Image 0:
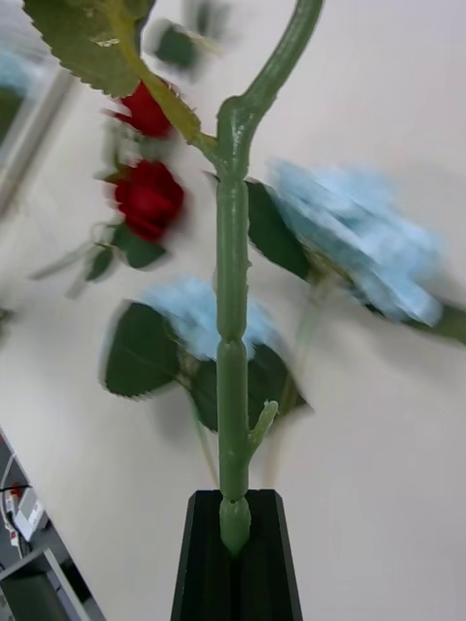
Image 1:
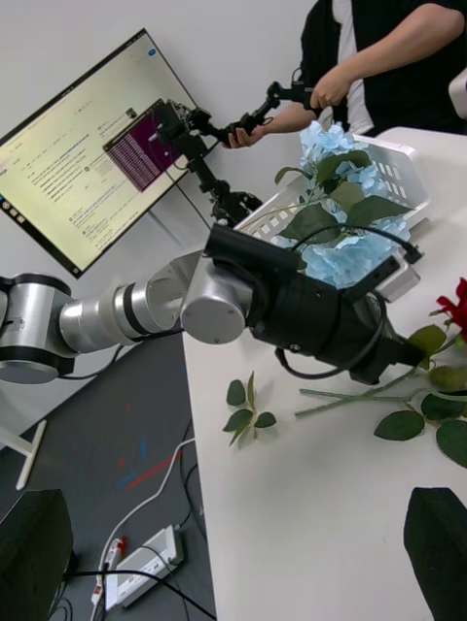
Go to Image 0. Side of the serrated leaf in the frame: left.
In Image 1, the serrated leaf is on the right.
